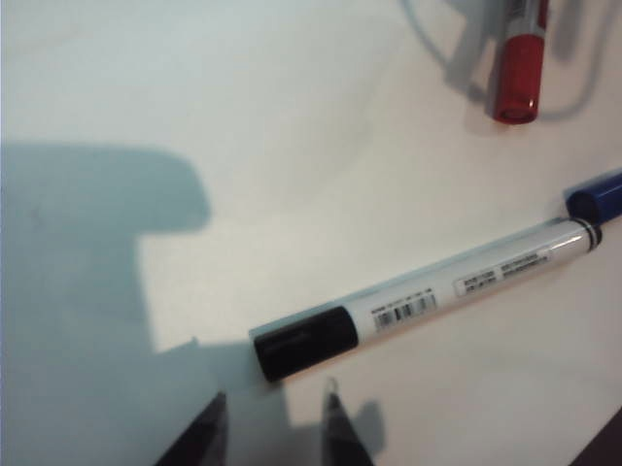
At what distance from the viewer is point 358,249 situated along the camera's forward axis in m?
0.16

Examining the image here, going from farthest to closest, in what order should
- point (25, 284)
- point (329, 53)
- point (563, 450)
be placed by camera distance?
point (563, 450) > point (329, 53) > point (25, 284)

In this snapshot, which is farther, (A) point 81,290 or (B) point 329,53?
(B) point 329,53

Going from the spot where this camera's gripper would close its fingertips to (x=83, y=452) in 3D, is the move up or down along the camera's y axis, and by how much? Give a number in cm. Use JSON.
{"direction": "down", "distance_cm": 2.6}

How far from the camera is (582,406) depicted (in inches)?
7.37

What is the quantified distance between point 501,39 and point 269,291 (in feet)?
0.46

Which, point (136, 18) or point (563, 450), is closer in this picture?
point (136, 18)

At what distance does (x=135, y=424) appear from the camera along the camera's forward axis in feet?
0.44

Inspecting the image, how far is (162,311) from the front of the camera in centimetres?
13.8

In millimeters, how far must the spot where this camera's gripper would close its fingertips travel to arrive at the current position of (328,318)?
50

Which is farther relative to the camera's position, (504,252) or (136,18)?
(504,252)

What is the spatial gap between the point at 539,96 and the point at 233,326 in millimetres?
158

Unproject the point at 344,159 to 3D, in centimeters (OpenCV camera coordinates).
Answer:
(0.9, -2.7, 16.0)

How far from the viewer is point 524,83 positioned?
170 mm

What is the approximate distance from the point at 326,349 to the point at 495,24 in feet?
0.49

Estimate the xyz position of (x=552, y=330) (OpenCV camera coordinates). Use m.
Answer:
(0.097, 0.040, 0.184)

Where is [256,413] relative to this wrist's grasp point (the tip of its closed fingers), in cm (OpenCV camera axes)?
(-1.1, 2.1, 5.0)

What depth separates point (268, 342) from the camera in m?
0.14

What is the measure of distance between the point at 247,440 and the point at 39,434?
0.197 feet

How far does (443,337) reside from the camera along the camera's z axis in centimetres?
16.7

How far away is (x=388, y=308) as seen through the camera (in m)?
0.15

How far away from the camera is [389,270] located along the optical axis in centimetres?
16.3

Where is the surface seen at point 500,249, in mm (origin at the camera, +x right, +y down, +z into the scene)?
(68, 6, 166)

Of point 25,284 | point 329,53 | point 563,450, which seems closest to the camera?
point 25,284

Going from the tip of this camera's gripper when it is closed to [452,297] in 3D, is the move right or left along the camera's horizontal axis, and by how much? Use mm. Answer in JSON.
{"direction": "right", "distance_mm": 56}

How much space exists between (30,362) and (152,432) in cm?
4.0

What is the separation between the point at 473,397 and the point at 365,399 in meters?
0.04
